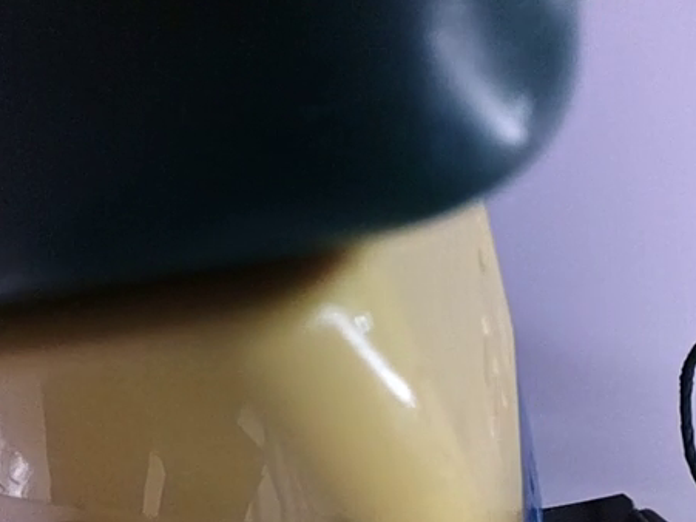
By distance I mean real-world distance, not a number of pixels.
distance the point at x=655, y=303 to the point at x=614, y=19 ... 43.8 cm.
3D dist the point at x=530, y=241 to the point at x=610, y=320 ... 16.5 cm.
the point at x=610, y=320 observed depth ... 70.6 cm.
